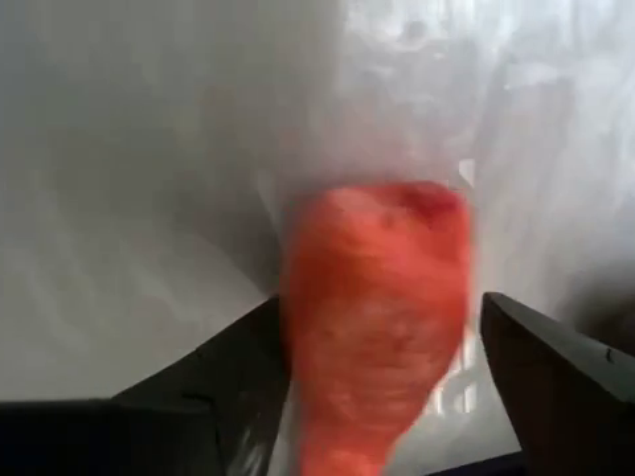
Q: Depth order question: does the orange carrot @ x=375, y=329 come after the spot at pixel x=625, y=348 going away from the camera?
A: no
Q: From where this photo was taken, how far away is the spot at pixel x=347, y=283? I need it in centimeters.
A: Roughly 8 centimeters from the viewpoint.
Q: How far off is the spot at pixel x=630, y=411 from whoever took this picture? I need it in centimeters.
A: It's 5 centimeters away.
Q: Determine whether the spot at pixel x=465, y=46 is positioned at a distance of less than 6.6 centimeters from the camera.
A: no
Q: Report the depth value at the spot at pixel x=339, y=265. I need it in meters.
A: Somewhere near 0.08 meters.
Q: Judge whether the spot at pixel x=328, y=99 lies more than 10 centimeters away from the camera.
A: no
